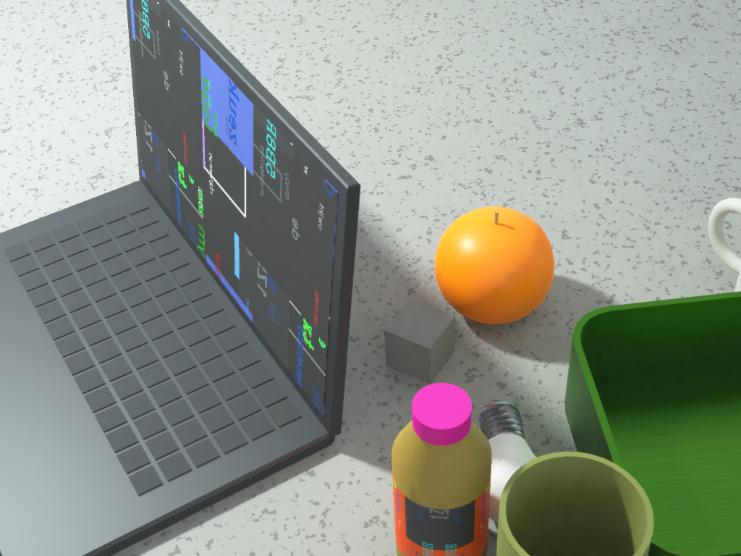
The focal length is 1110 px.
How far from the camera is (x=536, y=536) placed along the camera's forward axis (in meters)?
0.607

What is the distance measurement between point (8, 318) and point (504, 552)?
41.0 centimetres

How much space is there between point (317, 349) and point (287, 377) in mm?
67

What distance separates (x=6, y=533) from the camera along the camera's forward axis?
25.47 inches

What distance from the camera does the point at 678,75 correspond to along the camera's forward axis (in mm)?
979

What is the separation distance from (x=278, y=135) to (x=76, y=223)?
11.25 inches

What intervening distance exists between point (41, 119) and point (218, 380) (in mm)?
371

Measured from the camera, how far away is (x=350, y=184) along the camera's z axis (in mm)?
572

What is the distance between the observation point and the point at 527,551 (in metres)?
0.613

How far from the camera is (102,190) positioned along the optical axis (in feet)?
2.940

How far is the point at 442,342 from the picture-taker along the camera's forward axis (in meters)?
0.725

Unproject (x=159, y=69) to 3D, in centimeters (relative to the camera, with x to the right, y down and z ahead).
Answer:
(-14.6, -14.4, 76.7)

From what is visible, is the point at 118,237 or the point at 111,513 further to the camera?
the point at 118,237

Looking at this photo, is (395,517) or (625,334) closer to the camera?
(395,517)

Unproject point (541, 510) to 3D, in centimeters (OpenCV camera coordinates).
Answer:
(9.1, 12.4, 59.1)

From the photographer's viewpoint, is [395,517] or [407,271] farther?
[407,271]

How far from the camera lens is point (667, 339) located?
27.89 inches
